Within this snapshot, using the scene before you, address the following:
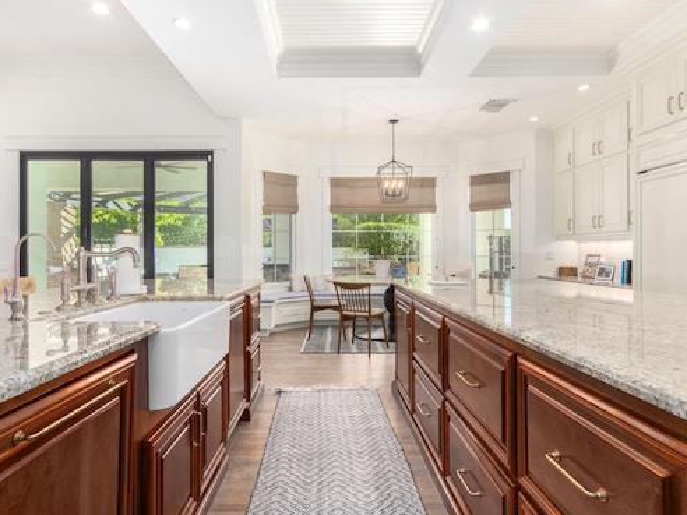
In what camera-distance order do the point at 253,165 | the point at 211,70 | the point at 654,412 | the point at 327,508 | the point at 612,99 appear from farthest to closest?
the point at 253,165, the point at 612,99, the point at 211,70, the point at 327,508, the point at 654,412

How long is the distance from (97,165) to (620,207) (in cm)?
571

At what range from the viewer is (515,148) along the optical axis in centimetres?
575

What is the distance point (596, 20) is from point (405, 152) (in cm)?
316

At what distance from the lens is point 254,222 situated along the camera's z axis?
551 centimetres

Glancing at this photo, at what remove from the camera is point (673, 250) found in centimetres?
342

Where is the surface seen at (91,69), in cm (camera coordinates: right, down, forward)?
(-288, -215, 454)

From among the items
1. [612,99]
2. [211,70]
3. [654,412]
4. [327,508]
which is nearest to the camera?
[654,412]

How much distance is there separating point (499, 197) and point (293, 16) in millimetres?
3904

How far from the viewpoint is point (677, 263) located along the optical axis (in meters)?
3.38

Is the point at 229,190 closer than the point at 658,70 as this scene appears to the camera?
No

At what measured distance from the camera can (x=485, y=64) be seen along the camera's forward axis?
3.87 meters

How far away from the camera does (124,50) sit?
4267mm

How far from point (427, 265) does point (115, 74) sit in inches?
190

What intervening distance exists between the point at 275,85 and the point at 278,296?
2.83 metres

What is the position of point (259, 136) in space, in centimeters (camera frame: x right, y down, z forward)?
(-116, -166, 559)

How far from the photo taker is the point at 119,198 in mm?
4745

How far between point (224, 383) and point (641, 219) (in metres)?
3.73

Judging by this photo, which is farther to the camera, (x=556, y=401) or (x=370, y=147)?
(x=370, y=147)

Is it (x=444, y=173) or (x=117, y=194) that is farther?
(x=444, y=173)

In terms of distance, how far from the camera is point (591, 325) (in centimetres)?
118

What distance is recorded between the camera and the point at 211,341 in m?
1.58

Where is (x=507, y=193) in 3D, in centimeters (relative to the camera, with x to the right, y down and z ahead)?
(224, -89, 584)
